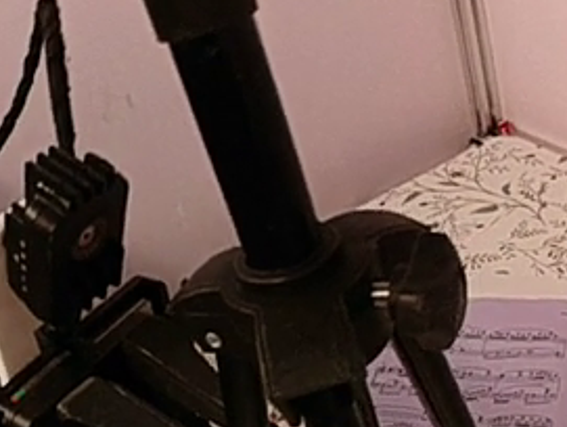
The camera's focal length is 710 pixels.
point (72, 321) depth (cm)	22.5
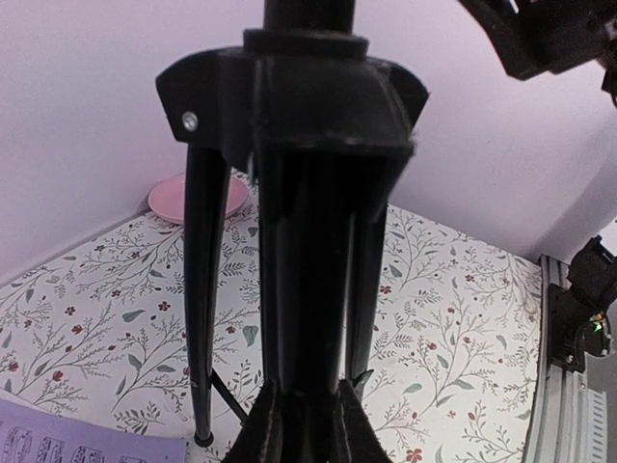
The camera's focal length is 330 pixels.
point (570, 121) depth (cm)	46.1
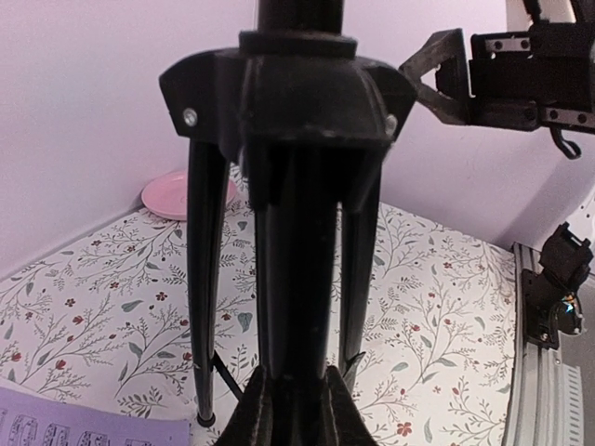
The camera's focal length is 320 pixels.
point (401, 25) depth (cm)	56.3
